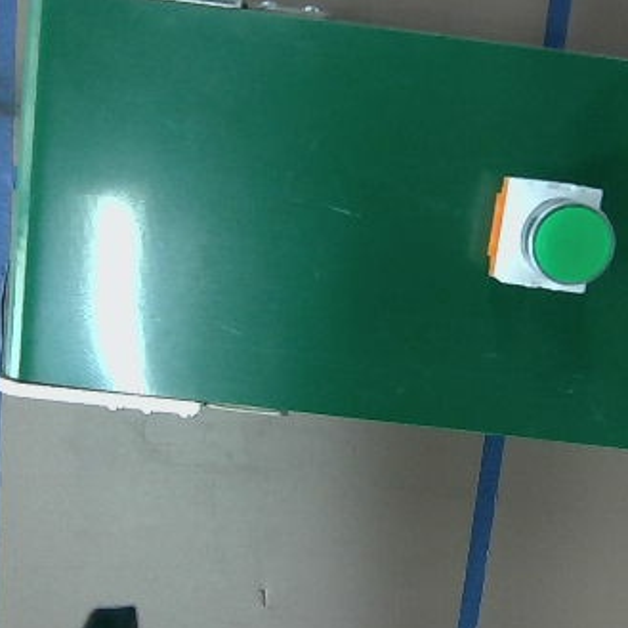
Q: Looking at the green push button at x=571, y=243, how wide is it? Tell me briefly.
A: The green push button at x=571, y=243: about 1.1 inches.
